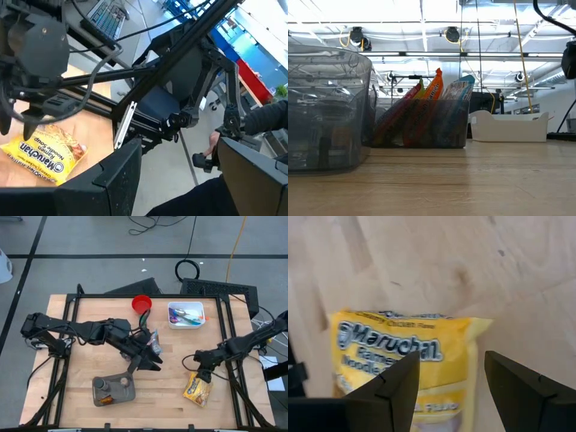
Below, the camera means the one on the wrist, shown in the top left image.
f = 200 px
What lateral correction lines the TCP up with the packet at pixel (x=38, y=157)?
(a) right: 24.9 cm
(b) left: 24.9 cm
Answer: (b) left: 24.9 cm
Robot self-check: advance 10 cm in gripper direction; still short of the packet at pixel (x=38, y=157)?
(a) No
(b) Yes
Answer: (b) Yes
